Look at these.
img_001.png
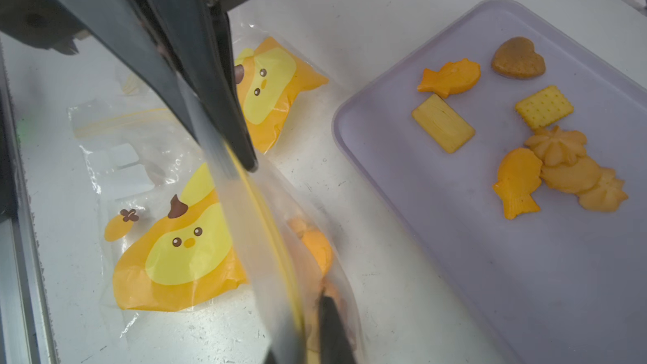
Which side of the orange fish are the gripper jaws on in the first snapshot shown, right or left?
left

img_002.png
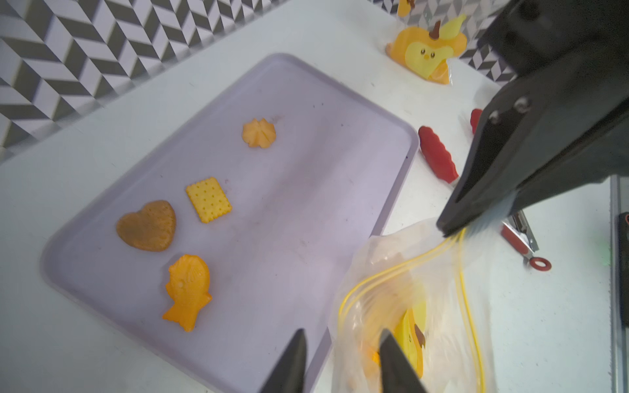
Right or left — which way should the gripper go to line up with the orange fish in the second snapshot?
left

